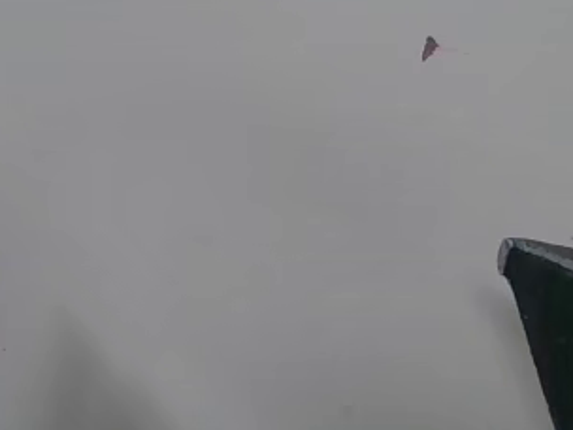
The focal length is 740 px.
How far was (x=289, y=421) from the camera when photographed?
0.129 meters

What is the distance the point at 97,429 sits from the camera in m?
0.130

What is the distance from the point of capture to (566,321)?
9.2 centimetres

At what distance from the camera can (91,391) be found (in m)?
0.133

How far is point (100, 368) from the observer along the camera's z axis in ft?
0.445

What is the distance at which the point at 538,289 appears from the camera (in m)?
0.100

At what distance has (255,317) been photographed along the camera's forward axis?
5.49 inches

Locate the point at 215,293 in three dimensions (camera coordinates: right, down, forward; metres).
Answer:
(-0.014, 0.015, 0.143)

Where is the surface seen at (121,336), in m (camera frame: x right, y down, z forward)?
(-0.032, 0.024, 0.139)

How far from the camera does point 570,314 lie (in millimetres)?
91

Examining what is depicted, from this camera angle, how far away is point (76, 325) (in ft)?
0.460

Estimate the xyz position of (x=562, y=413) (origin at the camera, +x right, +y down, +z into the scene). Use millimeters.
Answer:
(33, 24, 94)
